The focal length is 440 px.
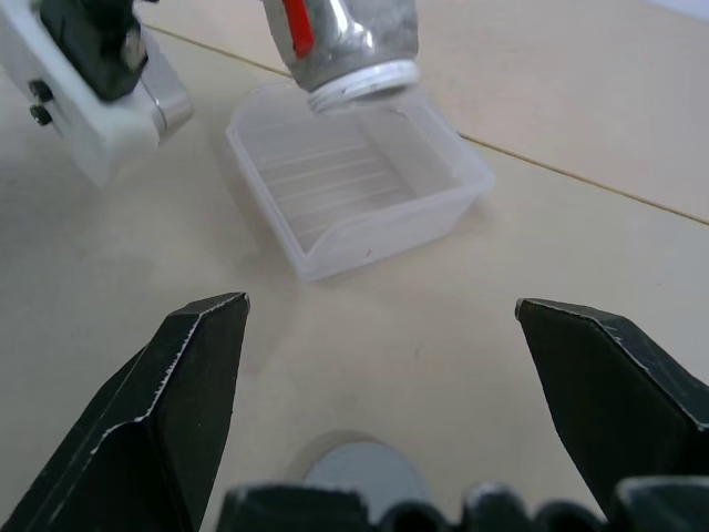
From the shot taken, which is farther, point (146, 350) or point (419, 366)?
point (419, 366)

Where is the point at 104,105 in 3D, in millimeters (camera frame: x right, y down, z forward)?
(-70, -46, 125)

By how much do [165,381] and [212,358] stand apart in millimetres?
15

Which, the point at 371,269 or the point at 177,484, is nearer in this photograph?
the point at 177,484

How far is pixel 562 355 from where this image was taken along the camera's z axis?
84 millimetres

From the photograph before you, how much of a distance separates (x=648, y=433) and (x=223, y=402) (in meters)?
0.07

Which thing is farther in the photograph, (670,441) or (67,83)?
(67,83)

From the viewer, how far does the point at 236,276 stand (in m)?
0.20

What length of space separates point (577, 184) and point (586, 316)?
0.877 feet

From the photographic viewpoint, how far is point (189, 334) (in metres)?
0.07

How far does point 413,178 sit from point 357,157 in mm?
38

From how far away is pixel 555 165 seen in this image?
315 millimetres

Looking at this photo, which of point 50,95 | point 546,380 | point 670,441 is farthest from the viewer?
point 50,95

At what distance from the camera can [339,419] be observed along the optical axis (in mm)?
170

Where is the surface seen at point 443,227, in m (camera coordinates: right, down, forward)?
(0.053, -0.021, 0.245)

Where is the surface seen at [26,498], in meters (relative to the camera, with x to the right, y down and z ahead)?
(-0.039, 0.028, 0.052)

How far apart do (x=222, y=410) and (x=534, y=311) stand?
0.07 meters

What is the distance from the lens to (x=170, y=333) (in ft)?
0.23

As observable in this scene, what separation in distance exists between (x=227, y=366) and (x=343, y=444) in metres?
0.09

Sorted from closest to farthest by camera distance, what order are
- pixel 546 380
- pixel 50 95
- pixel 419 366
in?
pixel 546 380 → pixel 50 95 → pixel 419 366

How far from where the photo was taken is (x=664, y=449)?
6.1 cm

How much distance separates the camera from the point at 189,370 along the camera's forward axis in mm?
67

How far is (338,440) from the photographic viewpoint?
0.547ft
